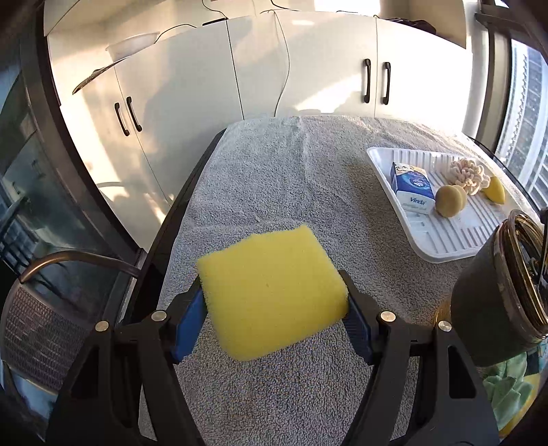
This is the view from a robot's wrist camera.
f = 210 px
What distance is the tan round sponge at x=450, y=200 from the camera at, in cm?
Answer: It's roughly 18.3 centimetres from the lens.
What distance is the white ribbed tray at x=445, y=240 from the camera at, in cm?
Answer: It's roughly 17.9 centimetres from the lens.
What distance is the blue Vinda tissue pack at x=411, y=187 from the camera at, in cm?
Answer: It's roughly 20.5 centimetres from the lens.
